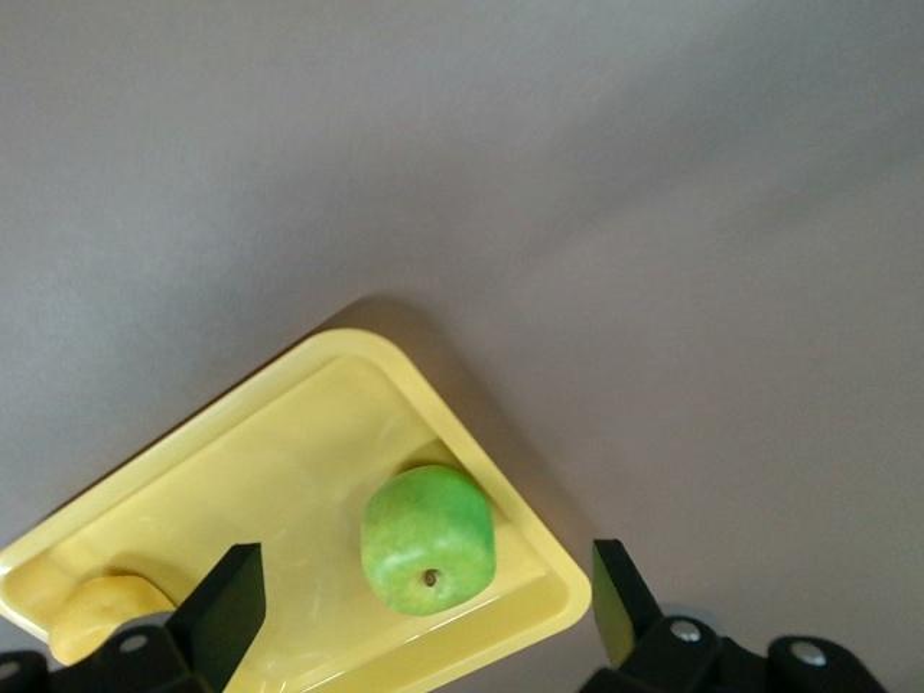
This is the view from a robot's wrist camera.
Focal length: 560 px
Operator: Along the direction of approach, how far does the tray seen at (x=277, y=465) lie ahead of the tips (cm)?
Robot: About 18.7 centimetres.
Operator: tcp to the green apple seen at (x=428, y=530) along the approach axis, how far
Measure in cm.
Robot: About 13.5 centimetres.
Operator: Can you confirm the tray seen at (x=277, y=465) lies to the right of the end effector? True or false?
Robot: False.
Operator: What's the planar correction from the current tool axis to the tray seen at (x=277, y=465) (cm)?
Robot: Left by 10.6 centimetres and down by 3.6 centimetres.
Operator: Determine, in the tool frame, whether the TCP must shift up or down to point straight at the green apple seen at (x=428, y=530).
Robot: Down.
